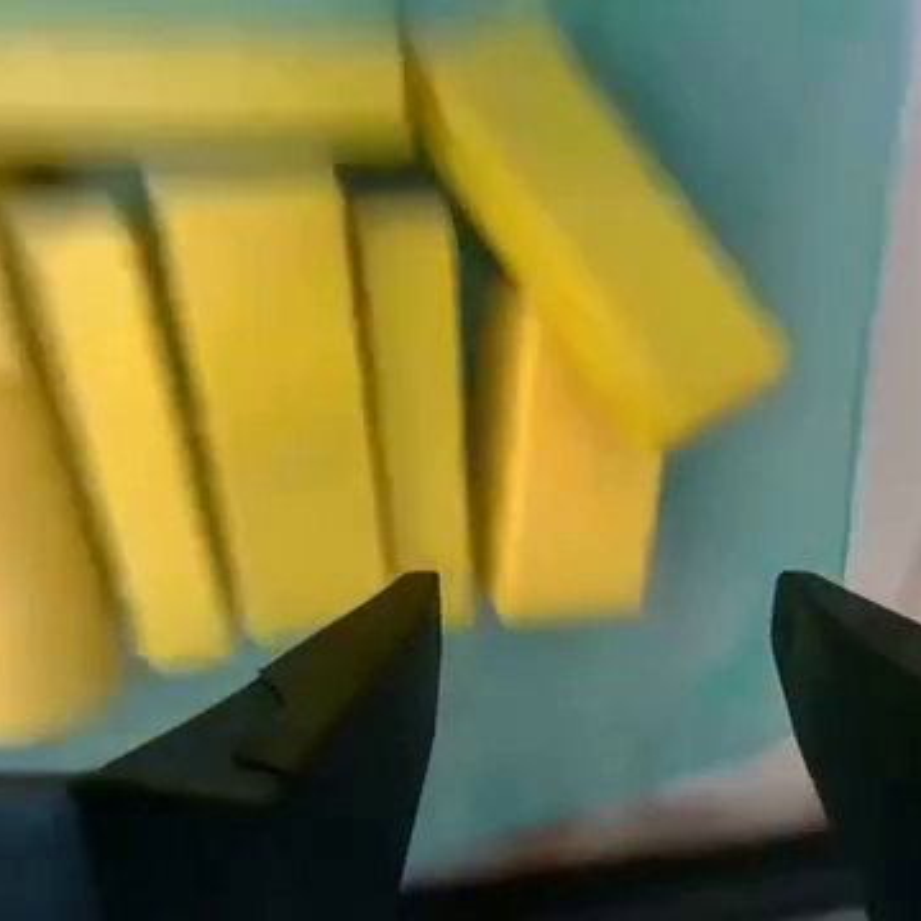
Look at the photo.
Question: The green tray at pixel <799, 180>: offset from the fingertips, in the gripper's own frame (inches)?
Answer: right 1.9 inches, up 2.1 inches, forward 3.6 inches

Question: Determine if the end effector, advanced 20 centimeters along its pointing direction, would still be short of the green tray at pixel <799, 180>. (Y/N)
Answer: N

